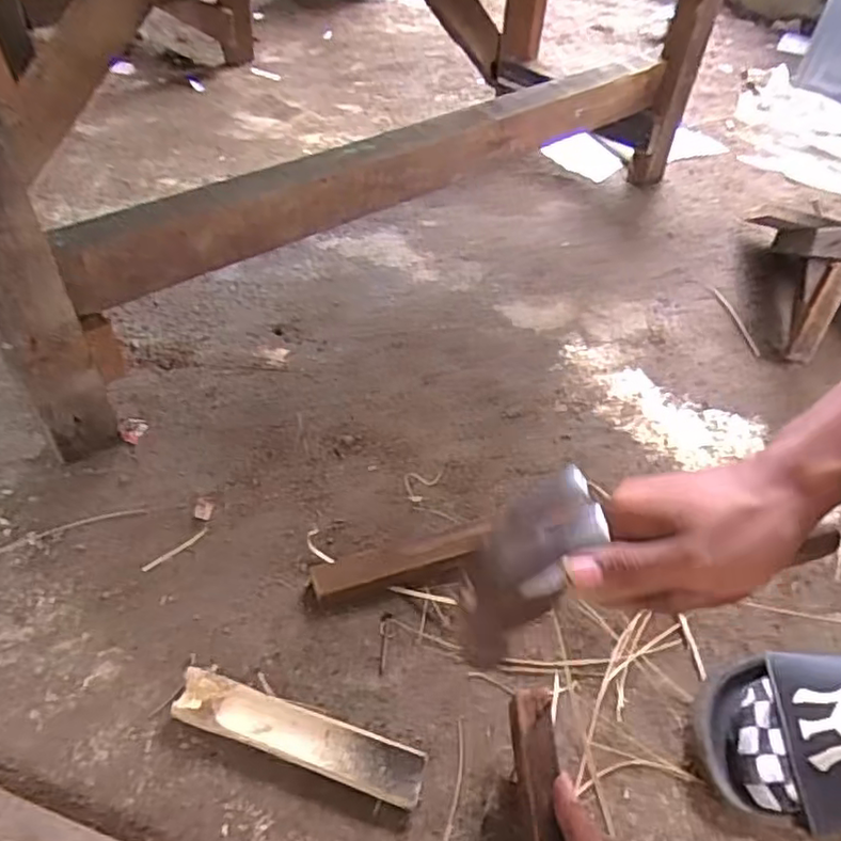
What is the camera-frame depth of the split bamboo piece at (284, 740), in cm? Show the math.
Edges: (181, 690), (422, 784)
True span across the line of sight ≈ 17.8 cm
Span in pixels = √((422 - 181)² + (784 - 690)²) = 259 px
Focal length ≈ 670 px
Depth = focal length × true span / span in pixels = 670 × 17.8 / 259 = 46.0 cm
